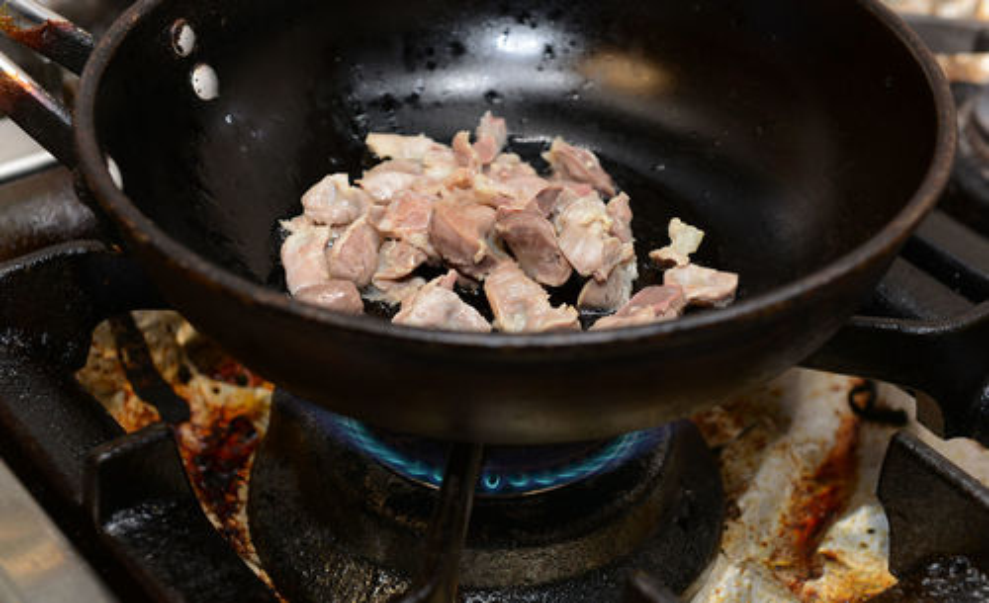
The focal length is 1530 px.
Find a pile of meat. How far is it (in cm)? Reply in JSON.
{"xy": [487, 240], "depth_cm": 52.8}
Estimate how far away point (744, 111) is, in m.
0.562
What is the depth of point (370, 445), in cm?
50.0
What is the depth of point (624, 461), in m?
0.512
